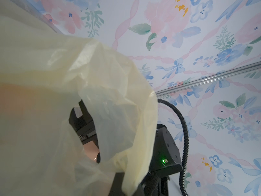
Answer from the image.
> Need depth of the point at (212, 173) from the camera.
~0.673 metres
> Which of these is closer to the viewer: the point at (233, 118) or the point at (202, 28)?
the point at (202, 28)
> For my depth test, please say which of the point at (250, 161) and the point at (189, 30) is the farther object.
the point at (250, 161)
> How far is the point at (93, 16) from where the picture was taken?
~0.385 metres
